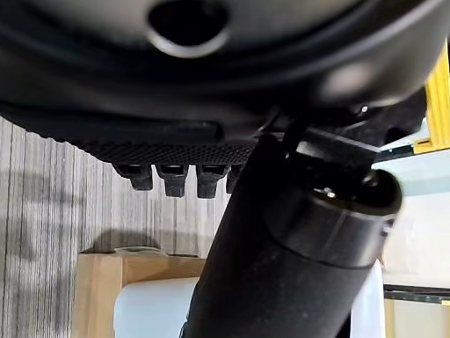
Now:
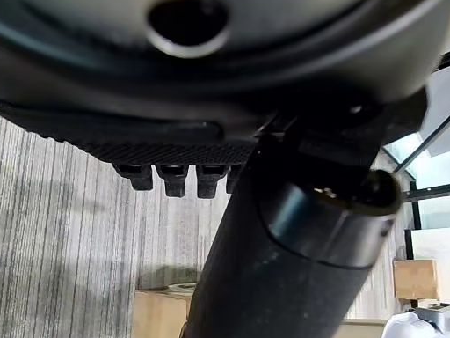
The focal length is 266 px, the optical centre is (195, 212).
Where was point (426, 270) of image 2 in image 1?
hidden
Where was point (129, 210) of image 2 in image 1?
[69, 170]
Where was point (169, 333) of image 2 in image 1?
[110, 291]
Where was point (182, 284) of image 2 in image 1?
[128, 248]
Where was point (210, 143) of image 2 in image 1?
on the gripper
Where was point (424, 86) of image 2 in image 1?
on the gripper
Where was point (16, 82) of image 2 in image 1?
on the gripper
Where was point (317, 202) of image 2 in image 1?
on the gripper
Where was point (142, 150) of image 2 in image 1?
on the gripper
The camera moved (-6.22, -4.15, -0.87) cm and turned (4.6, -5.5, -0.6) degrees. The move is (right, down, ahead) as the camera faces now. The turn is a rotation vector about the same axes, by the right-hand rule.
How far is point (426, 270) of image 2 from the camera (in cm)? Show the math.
Same point in image 1: hidden, so can't triangulate
Depth ≈ 161.6 cm
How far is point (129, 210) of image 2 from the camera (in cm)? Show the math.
Same point in image 1: (69, 170)
Lens distortion: small
With the camera's turn undone = (69, 170) rotated by (-4.6, 5.5, 0.6) degrees = (100, 192)
Parallax in x = 100 − 129 = -29 px
Pixels from centre = 100 − 195 = -95 px
Depth = (focal length × move right − pixels from centre × move ahead) / parallax = (266 × (-6.22) − (-95) × (-0.87)) / (-29) = (-1654.52 − 82.65) / (-29) = -1737.17 / (-29) = 59.9 cm
